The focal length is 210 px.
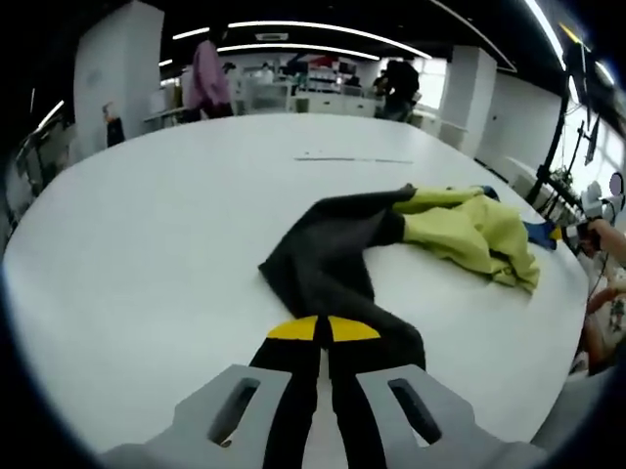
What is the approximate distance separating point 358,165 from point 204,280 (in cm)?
35.7

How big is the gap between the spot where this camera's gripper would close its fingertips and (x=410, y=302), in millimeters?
101

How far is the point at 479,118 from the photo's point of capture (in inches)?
110.44

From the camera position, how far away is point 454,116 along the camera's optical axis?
10.361ft

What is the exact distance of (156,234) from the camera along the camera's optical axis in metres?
0.209

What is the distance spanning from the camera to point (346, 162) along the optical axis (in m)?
0.423

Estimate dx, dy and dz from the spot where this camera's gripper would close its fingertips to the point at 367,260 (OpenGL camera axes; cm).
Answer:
(5.0, 1.9, -8.8)

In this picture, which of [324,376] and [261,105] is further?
[261,105]

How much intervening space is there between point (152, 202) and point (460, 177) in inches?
27.39

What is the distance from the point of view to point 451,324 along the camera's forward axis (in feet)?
0.504

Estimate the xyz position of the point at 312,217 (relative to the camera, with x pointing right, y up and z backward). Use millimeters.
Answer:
(-10, 15, -235)

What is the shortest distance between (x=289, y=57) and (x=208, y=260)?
19.144 ft

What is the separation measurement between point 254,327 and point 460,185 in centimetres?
51.2

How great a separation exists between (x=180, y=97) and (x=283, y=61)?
12.105 ft

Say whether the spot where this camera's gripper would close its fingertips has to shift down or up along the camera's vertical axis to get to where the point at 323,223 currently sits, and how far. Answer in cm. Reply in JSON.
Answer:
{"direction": "up", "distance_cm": 5.9}

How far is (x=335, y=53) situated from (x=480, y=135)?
4087 mm

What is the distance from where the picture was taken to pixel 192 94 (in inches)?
46.37

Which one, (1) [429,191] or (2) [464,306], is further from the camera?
(1) [429,191]

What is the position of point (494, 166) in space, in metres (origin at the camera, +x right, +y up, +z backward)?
(3.754, 1.392, -3.178)

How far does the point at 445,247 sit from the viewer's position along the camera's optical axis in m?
0.215

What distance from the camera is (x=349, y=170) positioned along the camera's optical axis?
39.0cm

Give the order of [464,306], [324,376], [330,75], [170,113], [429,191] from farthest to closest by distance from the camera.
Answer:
[330,75], [170,113], [429,191], [464,306], [324,376]

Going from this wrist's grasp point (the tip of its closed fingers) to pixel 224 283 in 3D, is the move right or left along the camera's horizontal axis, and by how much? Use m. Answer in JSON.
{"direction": "left", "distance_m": 0.087}

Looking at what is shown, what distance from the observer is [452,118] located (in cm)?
321.6

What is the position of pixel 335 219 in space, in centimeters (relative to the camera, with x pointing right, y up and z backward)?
(1.7, 1.3, -23.7)

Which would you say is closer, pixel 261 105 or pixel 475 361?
pixel 475 361

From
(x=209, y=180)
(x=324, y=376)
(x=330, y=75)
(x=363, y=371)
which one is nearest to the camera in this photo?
(x=363, y=371)
